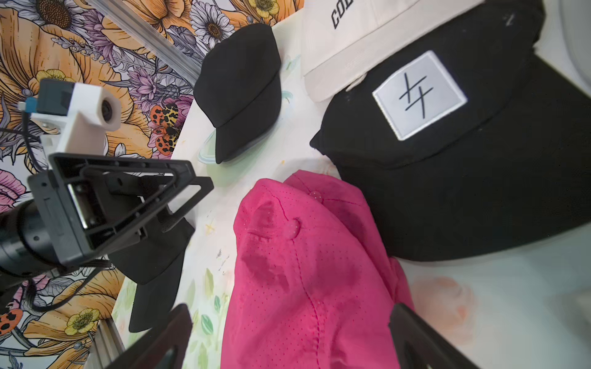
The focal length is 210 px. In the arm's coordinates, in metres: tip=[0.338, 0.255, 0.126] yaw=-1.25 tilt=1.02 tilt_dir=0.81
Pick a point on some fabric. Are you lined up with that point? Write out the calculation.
Fabric: pixel (319, 287)
Spot straight below the gripper: (340, 303)
Offset right in the image ≈ -0.011 m
Offset up in the image ≈ 0.009 m
Image right, in the arm's axes = (cos(yaw), sin(yaw)) = (cos(-1.25), sin(-1.25)) = (0.315, -0.949)
Image up, in the arm's axes = (-sin(yaw), cos(yaw)) = (0.949, 0.315)
Move = offset right * image right + offset up * image up = -0.011 * (0.315, -0.949) + 0.009 * (0.949, 0.315) = (0.005, 0.013) m
Goal = tip + move = (0.338, 0.255) + (0.005, 0.013) = (0.343, 0.268) m
Distance to move = sqrt(0.005^2 + 0.013^2) = 0.014 m
Lined up (within 0.02 m)? 0.014 < 0.02, so yes
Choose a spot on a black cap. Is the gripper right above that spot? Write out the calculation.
Black cap: pixel (237, 93)
Spot straight below the gripper: (340, 303)
Offset right in the image ≈ -0.193 m
Offset up in the image ≈ 0.318 m
Image right, in the arm's axes = (cos(yaw), sin(yaw)) = (cos(-1.25), sin(-1.25)) = (0.315, -0.949)
Image up, in the arm's axes = (-sin(yaw), cos(yaw)) = (0.949, 0.315)
Move = offset right * image right + offset up * image up = -0.193 * (0.315, -0.949) + 0.318 * (0.949, 0.315) = (0.241, 0.283) m
Goal = tip + move = (0.338, 0.255) + (0.241, 0.283) = (0.579, 0.538) m
Distance to move = sqrt(0.241^2 + 0.283^2) = 0.372 m
Lined up (within 0.02 m)? 0.372 >= 0.02, so no
